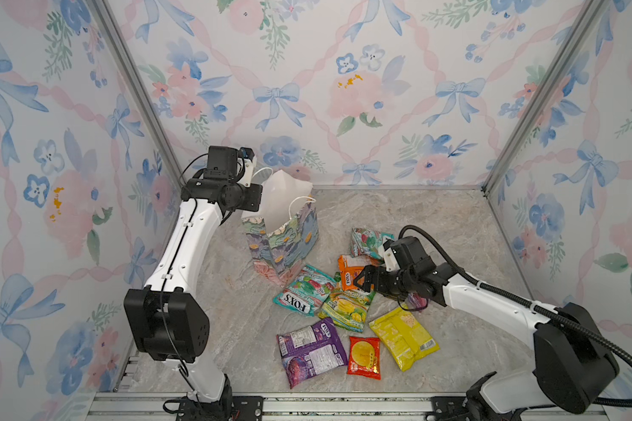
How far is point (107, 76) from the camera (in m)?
0.83
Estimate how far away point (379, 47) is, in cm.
88.2
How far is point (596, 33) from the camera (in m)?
0.79
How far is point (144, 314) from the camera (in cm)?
45.0
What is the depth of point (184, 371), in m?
0.54
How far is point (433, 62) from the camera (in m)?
0.91
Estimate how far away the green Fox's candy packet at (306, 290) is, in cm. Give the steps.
Edges: (292, 310), (319, 271)
Real span ≈ 14.0 cm
Apparent span = sqrt((319 - 292)^2 + (310 - 271)^2) = 47 px
Focal length ≈ 320 px
Depth = focal length * real span / apparent span = 320 * 14.0 / 47 = 95.3 cm
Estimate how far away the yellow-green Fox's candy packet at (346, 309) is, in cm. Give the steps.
Edges: (325, 303), (366, 315)
Real span ≈ 11.9 cm
Apparent span = sqrt((366 - 325)^2 + (315 - 303)^2) = 43 px
Depth = focal length * real span / apparent span = 320 * 11.9 / 43 = 88.6 cm
